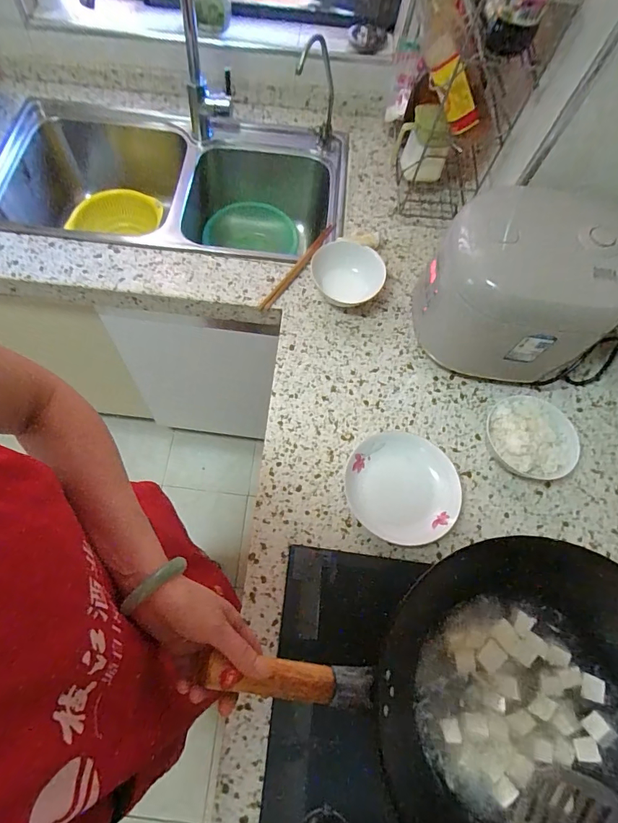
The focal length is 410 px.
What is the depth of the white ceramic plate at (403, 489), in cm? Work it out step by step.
Edge pixels: (344, 489), (462, 489)
Real size ≈ 17.7 cm
Size in the image = 462 - 344 = 118 px
Distance from the camera = focal length × real size / size in the image = 410 × 17.7 / 118 = 61.5 cm
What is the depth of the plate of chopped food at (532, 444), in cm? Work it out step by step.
Edge pixels: (486, 438), (579, 438)
Real size ≈ 14.4 cm
Size in the image = 579 - 486 = 93 px
Distance from the camera = focal length × real size / size in the image = 410 × 14.4 / 93 = 63.5 cm
